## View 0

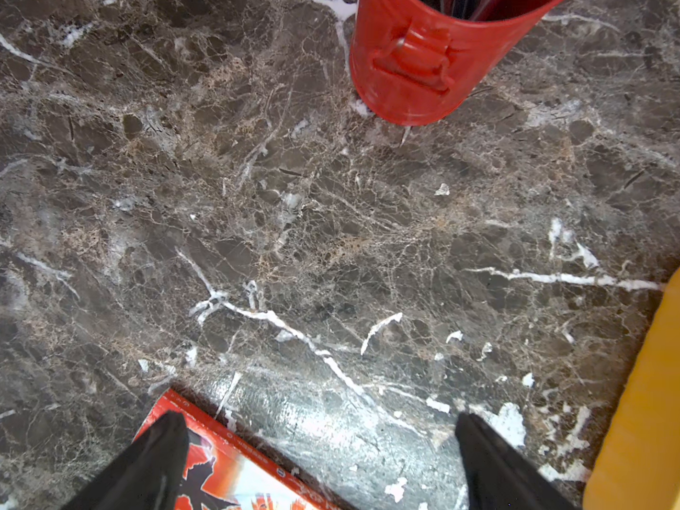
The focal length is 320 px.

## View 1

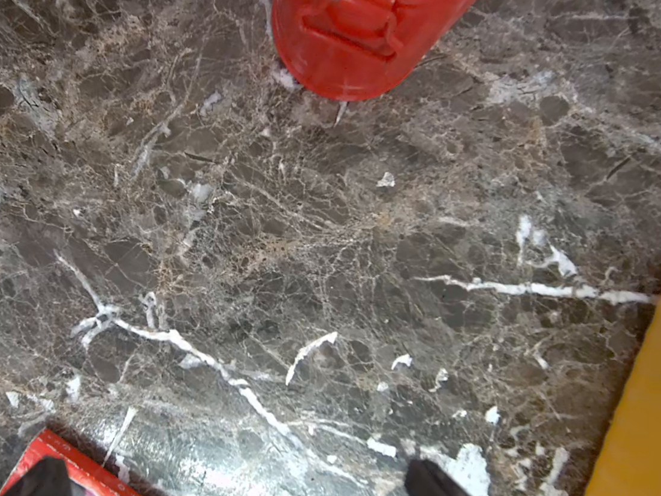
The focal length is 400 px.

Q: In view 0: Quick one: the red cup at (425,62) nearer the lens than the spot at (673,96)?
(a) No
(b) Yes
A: (b) Yes
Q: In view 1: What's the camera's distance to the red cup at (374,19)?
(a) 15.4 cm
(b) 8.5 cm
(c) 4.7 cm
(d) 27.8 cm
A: (a) 15.4 cm
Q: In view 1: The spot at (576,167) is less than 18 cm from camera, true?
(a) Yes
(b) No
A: (b) No
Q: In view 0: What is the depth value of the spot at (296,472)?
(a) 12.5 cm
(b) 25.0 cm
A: (b) 25.0 cm
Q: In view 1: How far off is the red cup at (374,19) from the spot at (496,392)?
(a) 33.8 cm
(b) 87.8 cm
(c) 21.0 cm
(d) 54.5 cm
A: (c) 21.0 cm
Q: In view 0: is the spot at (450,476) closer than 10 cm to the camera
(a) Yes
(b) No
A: (b) No
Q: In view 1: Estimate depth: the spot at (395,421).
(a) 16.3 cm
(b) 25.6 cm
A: (b) 25.6 cm
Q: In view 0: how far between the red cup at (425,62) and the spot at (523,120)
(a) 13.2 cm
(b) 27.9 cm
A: (a) 13.2 cm
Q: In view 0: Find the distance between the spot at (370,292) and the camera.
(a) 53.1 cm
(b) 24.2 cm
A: (b) 24.2 cm
